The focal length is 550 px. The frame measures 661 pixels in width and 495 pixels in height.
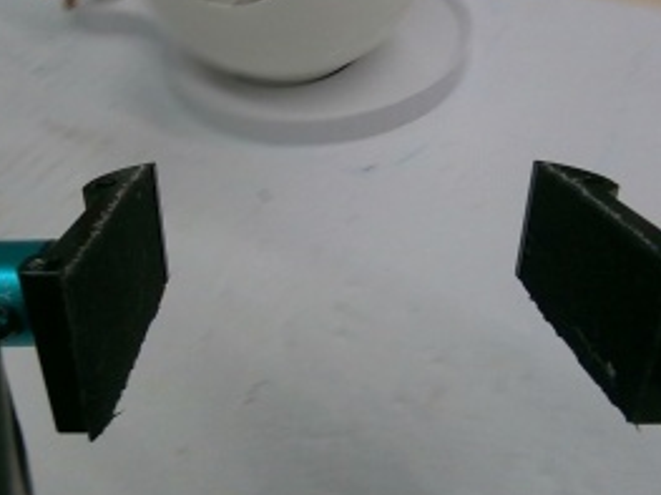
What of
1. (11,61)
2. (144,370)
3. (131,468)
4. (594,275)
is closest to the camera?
(594,275)

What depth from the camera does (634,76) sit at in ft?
0.899

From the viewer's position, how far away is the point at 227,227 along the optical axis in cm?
22.1

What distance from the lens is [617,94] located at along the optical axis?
0.266 metres

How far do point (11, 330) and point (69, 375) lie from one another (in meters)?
0.012

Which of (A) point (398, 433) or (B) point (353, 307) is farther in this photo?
(B) point (353, 307)

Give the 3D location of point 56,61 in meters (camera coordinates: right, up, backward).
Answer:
(-0.164, 0.111, -0.312)

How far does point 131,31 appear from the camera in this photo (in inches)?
12.74

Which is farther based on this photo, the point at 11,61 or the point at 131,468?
the point at 11,61

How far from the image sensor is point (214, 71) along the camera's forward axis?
26.9 centimetres

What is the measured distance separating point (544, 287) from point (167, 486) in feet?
0.392

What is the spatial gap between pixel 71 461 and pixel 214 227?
0.324 feet

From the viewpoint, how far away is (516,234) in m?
0.212

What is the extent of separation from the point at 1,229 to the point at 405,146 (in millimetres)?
181

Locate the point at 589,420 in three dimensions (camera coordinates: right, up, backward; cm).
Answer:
(7.6, -5.1, -16.6)

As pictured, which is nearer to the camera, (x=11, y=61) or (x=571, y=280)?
(x=571, y=280)

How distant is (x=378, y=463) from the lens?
16.0 centimetres

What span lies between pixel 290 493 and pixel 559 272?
0.100 metres

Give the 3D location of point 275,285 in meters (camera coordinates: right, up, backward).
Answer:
(-0.021, -0.014, -0.202)

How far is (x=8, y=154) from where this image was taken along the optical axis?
0.846ft

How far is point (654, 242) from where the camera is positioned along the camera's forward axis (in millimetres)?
81

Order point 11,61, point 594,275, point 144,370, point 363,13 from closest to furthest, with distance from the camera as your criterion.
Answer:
point 594,275
point 144,370
point 363,13
point 11,61
